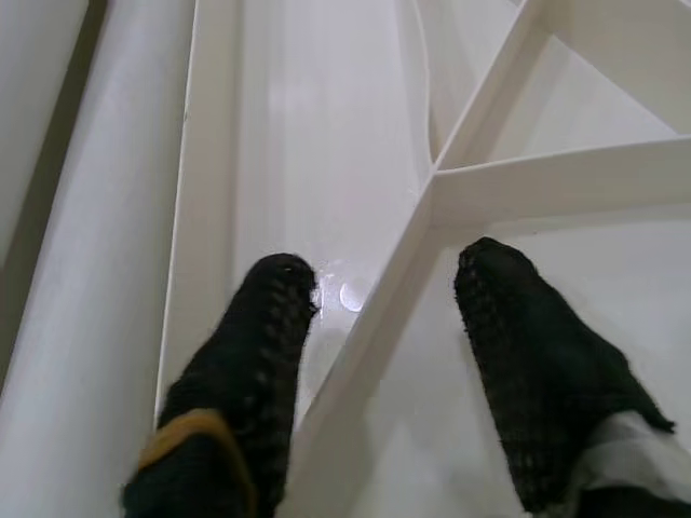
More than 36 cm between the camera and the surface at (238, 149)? no
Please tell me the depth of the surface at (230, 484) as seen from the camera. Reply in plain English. Roughly 6.4 cm from the viewpoint.
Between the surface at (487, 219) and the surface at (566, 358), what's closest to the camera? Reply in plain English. That would be the surface at (566, 358).
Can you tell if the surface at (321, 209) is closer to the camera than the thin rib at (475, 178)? no
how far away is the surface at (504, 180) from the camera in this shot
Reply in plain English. 12.3 cm or so.
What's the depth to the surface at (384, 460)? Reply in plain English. Somewhere near 11.4 cm.
